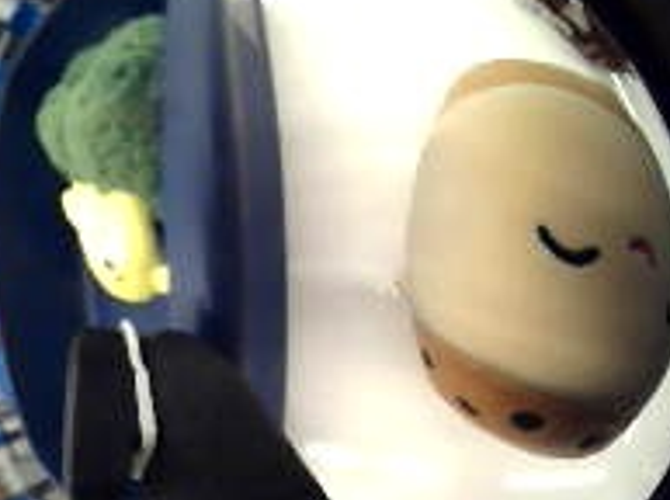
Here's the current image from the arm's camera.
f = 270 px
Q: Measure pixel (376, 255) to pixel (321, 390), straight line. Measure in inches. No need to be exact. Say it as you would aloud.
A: three inches
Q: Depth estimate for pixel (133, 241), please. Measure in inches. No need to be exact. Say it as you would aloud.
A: four inches
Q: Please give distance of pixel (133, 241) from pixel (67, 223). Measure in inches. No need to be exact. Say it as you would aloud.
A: six inches
